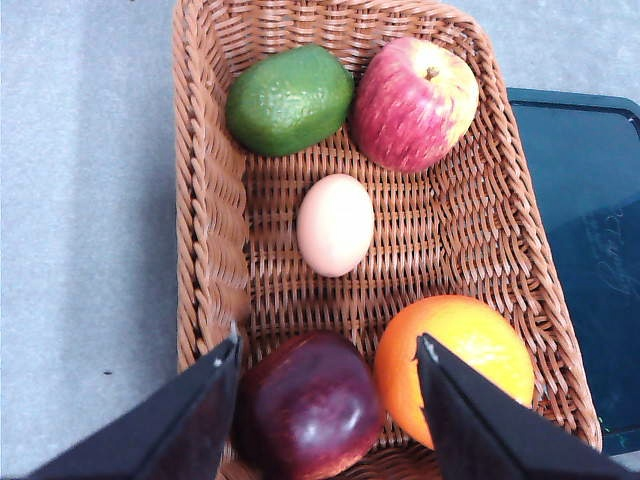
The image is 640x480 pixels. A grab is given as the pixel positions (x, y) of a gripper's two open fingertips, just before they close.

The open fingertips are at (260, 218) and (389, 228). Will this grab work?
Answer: Yes

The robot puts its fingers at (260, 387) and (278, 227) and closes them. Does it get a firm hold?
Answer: No

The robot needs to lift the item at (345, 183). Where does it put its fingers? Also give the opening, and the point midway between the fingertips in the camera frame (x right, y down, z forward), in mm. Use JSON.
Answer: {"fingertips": [[275, 231], [377, 238]], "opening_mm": 63, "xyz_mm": [-3, -3, 270]}

